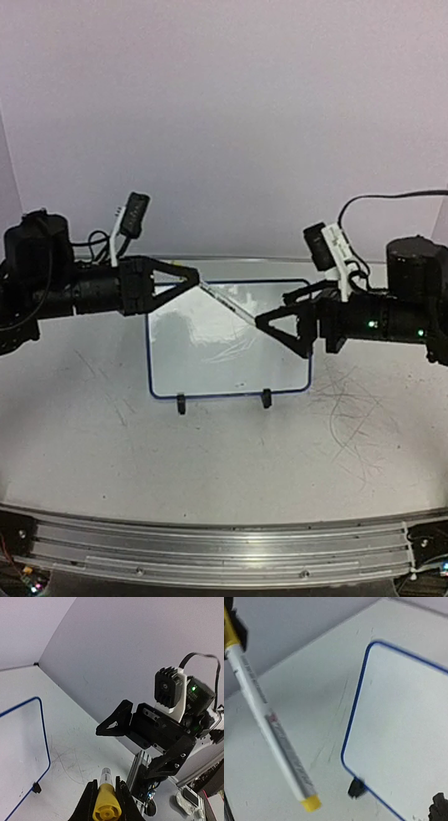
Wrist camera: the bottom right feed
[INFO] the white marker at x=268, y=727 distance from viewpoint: 0.127 meters.
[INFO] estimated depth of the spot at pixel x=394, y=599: 0.844 meters.
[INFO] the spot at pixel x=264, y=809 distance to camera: 0.427 meters.
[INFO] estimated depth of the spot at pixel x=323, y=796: 0.417 meters.
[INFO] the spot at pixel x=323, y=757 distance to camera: 0.469 meters.
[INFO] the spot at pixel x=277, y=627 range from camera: 0.694 meters.
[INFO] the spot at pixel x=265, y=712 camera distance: 0.127 meters.
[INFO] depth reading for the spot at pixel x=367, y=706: 0.348 meters.
